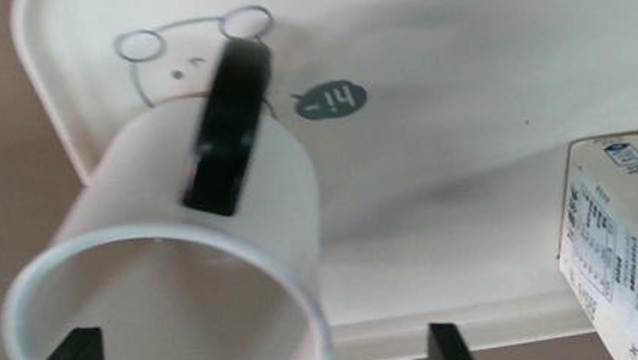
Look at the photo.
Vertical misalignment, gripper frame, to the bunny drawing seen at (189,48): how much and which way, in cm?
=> 8.5 cm up.
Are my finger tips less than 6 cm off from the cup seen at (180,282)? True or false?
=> False.
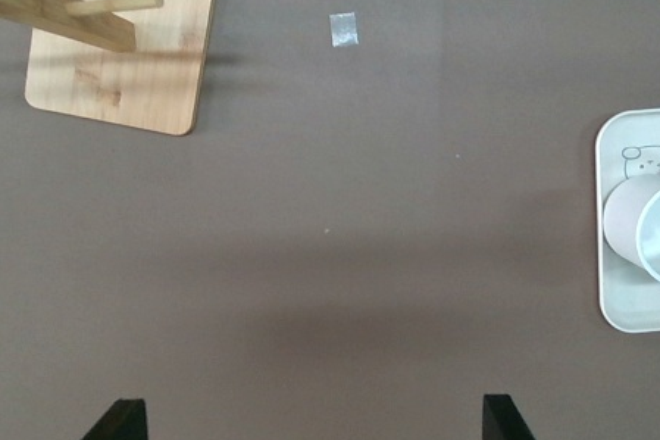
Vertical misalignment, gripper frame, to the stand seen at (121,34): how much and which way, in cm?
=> 17.4 cm up.
